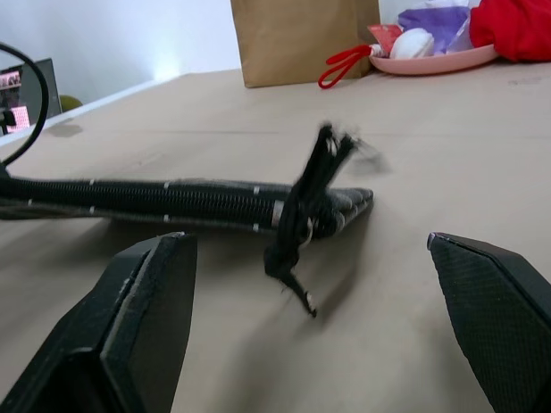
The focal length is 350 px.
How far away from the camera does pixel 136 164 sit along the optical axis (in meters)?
0.392

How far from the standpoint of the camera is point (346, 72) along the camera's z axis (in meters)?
0.527

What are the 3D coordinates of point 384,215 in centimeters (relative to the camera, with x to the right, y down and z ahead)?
(6.0, 0.5, 19.6)

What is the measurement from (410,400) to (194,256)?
76 millimetres

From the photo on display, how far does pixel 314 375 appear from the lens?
119 millimetres

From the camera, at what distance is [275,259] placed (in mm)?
106

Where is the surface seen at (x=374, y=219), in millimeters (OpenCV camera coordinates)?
(54, 7, 194)

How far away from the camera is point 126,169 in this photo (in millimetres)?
383

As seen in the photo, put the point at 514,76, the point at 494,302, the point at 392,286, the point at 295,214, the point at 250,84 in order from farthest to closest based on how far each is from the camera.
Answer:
the point at 250,84
the point at 514,76
the point at 392,286
the point at 295,214
the point at 494,302

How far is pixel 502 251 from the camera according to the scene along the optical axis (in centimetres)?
7.7

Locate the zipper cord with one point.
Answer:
[305,217]

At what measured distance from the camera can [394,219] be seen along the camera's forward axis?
0.623 ft

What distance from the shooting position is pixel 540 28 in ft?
1.274

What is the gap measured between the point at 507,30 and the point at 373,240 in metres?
0.387

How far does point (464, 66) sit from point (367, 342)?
0.436m

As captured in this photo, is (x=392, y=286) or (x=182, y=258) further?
(x=392, y=286)

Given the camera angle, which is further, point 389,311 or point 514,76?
point 514,76
